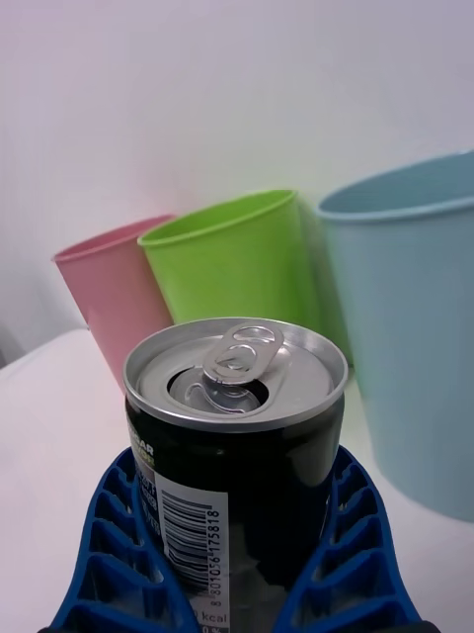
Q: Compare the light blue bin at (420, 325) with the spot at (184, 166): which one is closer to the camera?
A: light blue bin at (420, 325)
